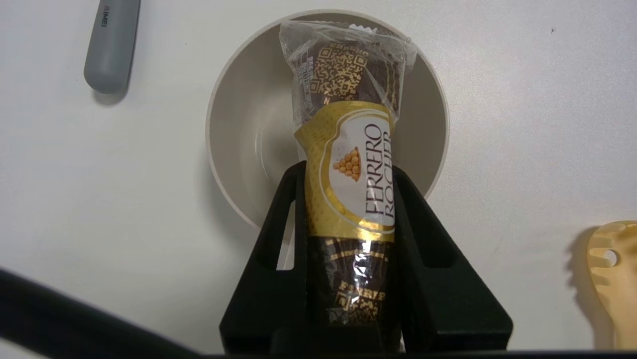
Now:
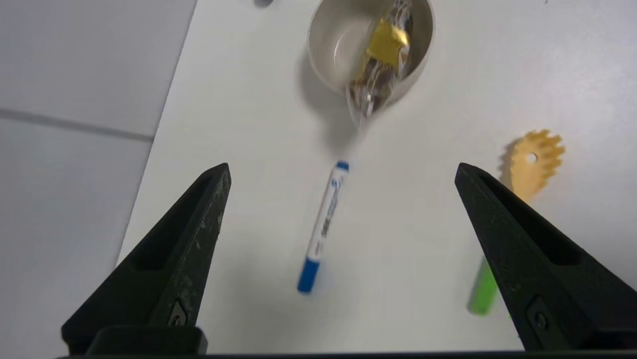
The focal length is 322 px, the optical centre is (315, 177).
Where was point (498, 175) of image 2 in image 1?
[573, 295]
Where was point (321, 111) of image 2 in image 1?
hidden
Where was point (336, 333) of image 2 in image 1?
out of view
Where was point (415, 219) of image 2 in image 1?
out of view
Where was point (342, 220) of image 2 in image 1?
out of view
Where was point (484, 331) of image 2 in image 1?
out of view
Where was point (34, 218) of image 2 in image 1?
out of view
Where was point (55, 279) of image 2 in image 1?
out of view
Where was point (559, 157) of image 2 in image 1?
out of view
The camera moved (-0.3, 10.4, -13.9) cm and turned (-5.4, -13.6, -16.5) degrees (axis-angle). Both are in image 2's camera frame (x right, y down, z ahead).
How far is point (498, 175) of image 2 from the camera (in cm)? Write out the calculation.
Same point in image 1: (573, 295)
Lens distortion: small
Corrected for the turn = (573, 295) rotated by (5.4, 13.6, 16.5) degrees = (657, 379)
Shift in y = 379 - 175 = 204 px
Pixels from centre = 379 - 177 = 202 px
Depth = (focal length · move down - pixels from centre · move ahead) / shift = (322 · 10.4 - 202 · (-13.9)) / 204 = (3348.8 - (-2807.8)) / 204 = 6156.6 / 204 = 30.2 cm
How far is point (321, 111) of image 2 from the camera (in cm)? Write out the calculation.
Same point in image 1: hidden, so can't triangulate
Depth by eye ≈ 35.8 cm
